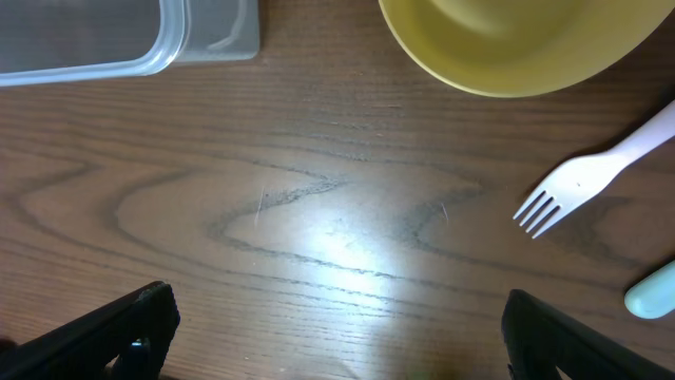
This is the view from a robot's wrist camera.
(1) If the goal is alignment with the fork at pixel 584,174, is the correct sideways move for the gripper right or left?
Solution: right
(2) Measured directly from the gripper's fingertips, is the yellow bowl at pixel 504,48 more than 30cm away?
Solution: no
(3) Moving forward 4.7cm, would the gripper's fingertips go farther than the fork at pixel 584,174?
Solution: no
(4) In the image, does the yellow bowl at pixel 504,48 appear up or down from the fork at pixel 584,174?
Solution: up
